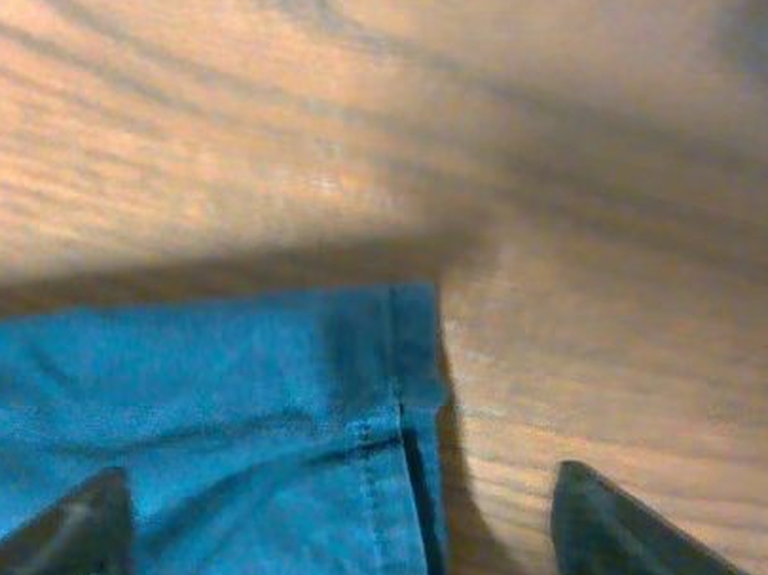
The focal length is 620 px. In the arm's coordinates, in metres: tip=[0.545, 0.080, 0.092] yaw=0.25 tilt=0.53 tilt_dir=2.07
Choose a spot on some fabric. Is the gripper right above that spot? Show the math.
Fabric: pixel (256, 403)
Where the gripper would land: (381, 434)
Offset right in the picture ≈ -0.038 m
Offset up in the picture ≈ 0.009 m
Picture right, in the arm's axes = (cos(yaw), sin(yaw)) = (cos(0.25), sin(0.25)) = (0.969, 0.247)
Picture up, in the arm's axes = (-sin(yaw), cos(yaw)) = (-0.247, 0.969)
Move = offset right * picture right + offset up * picture up = -0.038 * (0.969, 0.247) + 0.009 * (-0.247, 0.969) = (-0.039, -0.001) m
Goal = tip + move = (0.545, 0.080) + (-0.039, -0.001) = (0.506, 0.079) m
Length of the move = sqrt((-0.039)^2 + (-0.001)^2) = 0.039 m
Lined up (within 0.02 m)? 0.039 >= 0.02, so no
